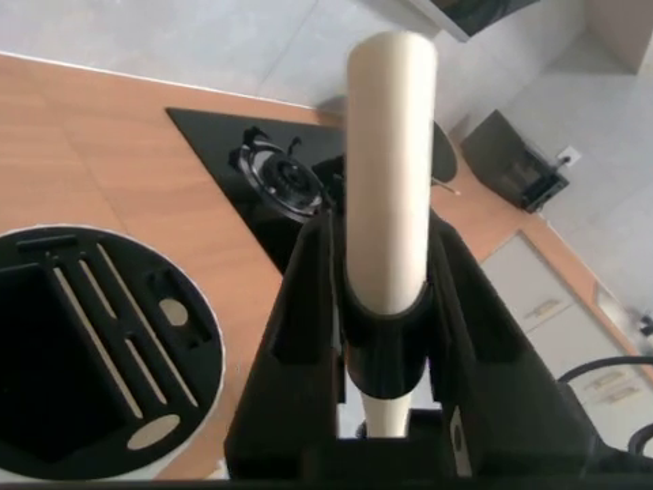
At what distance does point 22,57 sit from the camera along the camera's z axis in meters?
0.61

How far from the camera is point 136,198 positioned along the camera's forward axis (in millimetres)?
568

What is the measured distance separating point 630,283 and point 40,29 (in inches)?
92.61

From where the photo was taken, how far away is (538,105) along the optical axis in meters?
2.11

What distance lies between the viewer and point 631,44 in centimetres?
157.8

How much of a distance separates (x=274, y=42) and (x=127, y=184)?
49.3 centimetres

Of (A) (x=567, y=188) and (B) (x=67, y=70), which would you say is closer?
(B) (x=67, y=70)

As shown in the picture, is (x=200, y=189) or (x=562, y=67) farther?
(x=562, y=67)

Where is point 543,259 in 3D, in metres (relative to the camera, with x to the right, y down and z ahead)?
(0.914, 0.061, 1.812)

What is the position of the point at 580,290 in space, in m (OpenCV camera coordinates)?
(1.064, 0.192, 1.791)

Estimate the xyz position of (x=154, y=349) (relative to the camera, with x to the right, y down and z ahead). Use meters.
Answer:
(-0.090, 0.054, 0.231)

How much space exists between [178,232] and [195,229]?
26 mm

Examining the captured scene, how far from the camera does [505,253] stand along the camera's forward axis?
1877mm

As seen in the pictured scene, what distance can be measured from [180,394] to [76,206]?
363 mm

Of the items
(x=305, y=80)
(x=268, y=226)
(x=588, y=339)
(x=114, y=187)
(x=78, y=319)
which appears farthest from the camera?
(x=588, y=339)

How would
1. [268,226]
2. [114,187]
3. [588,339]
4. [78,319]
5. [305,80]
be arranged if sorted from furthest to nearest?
1. [588,339]
2. [305,80]
3. [268,226]
4. [114,187]
5. [78,319]

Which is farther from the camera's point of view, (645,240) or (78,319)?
(645,240)

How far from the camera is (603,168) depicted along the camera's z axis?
78.65 inches

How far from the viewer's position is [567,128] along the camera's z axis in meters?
2.05

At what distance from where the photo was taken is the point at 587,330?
1756 mm

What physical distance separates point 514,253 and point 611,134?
74.6cm

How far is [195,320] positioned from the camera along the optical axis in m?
0.26

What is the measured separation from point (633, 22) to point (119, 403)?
1.83m
